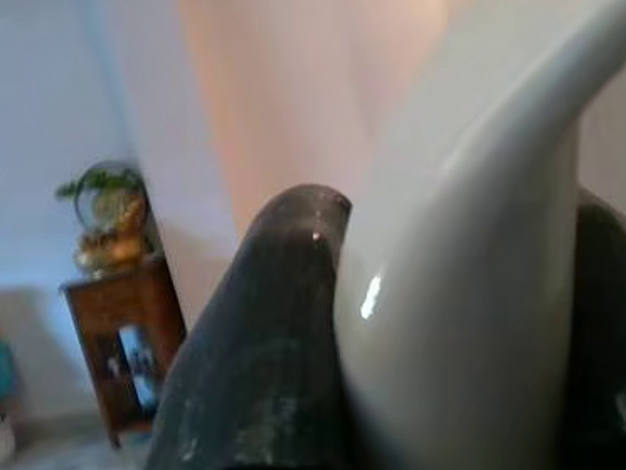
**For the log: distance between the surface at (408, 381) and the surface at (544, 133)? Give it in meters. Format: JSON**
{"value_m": 0.028}

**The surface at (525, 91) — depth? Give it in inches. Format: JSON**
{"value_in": 2.7}

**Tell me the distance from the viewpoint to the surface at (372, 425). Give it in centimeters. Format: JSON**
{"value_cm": 5.8}

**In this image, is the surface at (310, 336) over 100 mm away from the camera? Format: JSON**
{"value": false}

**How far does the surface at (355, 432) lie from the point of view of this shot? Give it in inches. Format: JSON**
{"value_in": 2.3}

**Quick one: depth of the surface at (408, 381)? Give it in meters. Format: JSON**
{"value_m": 0.057}

